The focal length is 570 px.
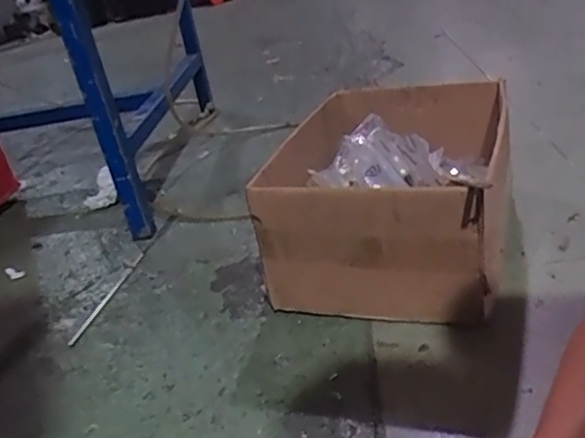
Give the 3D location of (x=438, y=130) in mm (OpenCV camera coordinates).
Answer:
(236, -143, 924)

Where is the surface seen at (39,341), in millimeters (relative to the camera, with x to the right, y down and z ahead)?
(-361, 176, 816)

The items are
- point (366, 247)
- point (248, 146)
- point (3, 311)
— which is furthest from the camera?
point (248, 146)

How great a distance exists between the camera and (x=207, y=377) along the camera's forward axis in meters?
0.716

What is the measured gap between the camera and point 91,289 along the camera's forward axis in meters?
0.935

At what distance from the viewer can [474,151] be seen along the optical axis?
0.928m

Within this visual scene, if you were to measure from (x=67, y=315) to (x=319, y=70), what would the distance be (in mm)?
1039

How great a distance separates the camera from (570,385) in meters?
0.323

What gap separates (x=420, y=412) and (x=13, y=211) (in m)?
0.932

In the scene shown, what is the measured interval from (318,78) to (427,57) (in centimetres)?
36.7

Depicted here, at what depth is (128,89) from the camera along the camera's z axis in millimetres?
1166

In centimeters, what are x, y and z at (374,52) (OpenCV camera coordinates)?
(24.1, -48.8, 167.5)

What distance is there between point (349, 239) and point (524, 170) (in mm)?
453

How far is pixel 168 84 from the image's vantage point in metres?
1.181

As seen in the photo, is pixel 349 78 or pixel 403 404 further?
pixel 349 78

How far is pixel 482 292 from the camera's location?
0.684m

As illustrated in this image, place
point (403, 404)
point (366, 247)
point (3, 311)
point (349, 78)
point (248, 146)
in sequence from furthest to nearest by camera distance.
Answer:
point (349, 78)
point (248, 146)
point (3, 311)
point (366, 247)
point (403, 404)

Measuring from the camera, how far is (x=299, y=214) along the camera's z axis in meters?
0.710

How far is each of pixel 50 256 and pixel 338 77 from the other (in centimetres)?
95.1

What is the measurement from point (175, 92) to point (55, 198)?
358 millimetres

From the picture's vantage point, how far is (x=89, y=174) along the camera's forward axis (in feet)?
4.475

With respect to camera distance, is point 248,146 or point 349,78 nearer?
point 248,146

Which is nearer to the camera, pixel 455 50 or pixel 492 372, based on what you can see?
pixel 492 372
